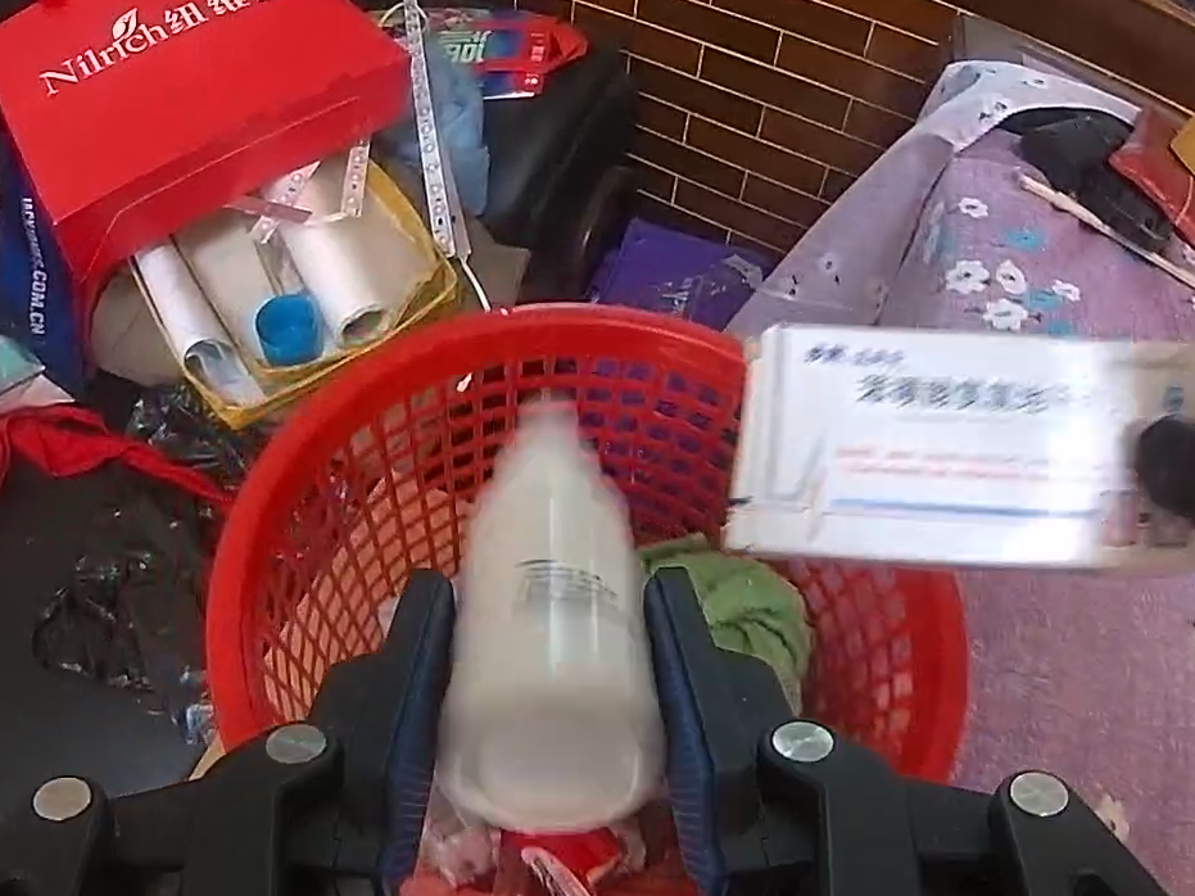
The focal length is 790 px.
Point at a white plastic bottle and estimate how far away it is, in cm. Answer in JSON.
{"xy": [552, 729], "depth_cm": 9.4}
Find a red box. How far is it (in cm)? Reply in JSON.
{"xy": [159, 86], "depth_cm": 59.2}
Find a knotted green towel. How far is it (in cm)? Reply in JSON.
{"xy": [751, 607], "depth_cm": 25.1}
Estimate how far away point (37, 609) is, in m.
0.523
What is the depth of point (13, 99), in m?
0.554
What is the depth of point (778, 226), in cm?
104.1
